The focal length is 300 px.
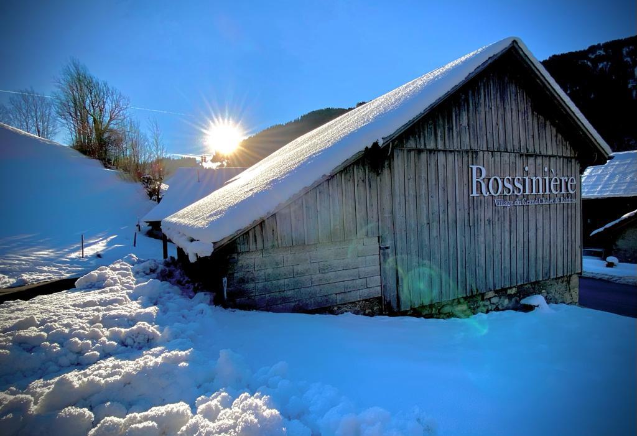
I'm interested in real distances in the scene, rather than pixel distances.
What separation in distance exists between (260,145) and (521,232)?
44.8m

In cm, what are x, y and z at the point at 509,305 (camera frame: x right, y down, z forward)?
(496, 227, 770)

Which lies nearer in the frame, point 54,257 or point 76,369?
point 76,369

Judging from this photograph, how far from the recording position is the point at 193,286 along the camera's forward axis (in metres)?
6.29

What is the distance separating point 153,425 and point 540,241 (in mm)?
9269

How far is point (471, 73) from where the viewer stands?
5934 mm

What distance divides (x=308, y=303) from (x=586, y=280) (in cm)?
1712

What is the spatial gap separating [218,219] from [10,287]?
30.3 feet

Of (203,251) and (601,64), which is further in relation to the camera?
(601,64)

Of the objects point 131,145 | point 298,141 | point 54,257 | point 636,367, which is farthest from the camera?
point 131,145

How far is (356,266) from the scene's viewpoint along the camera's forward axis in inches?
218

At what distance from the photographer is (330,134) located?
7371 mm

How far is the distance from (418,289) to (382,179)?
2453 mm

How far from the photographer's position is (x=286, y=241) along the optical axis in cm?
492

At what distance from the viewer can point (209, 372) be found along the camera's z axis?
276 centimetres

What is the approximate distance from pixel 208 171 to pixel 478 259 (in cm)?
2573

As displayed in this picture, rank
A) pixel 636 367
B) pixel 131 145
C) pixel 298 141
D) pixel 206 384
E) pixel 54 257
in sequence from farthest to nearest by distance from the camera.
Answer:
pixel 131 145, pixel 54 257, pixel 298 141, pixel 636 367, pixel 206 384

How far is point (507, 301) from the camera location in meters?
7.65

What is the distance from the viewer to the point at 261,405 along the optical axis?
88.6 inches

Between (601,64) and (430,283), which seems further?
(601,64)

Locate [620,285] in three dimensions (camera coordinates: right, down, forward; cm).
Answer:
(1417, 318, 1393)

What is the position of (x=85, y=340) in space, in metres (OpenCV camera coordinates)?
(-2.46, 1.29, 3.14)

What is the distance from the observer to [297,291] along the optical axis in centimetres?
506
